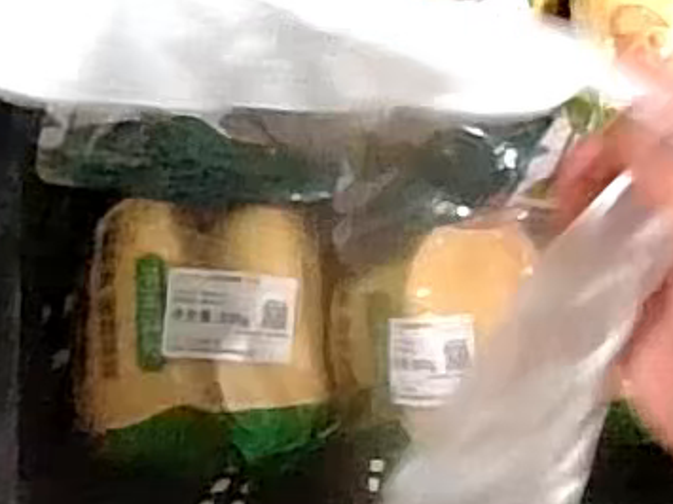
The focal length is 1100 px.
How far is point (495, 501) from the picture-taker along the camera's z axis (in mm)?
379

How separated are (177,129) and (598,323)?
0.260m

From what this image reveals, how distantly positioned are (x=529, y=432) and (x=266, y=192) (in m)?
0.236

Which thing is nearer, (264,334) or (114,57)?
(114,57)

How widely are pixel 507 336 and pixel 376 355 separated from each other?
17.6 centimetres

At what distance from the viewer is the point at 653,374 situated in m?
0.351

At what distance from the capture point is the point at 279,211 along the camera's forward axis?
0.548m

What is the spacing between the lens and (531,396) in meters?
0.374

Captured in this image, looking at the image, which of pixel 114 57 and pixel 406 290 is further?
pixel 406 290

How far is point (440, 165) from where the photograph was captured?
55.8cm

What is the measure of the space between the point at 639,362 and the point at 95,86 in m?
0.190

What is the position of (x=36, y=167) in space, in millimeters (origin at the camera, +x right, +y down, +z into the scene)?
(-129, -38, 510)

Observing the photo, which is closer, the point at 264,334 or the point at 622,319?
the point at 622,319

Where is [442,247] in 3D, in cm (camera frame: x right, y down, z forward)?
(5.0, -0.2, 51.0)

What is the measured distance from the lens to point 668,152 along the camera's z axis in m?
0.339

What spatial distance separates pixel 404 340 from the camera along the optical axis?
1.722 feet

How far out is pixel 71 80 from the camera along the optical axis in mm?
324

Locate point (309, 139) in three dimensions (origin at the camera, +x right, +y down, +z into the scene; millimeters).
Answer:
(-12, -59, 573)

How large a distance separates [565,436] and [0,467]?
25.1 centimetres

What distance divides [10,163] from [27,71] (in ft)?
0.585

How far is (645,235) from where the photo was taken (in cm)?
35.6
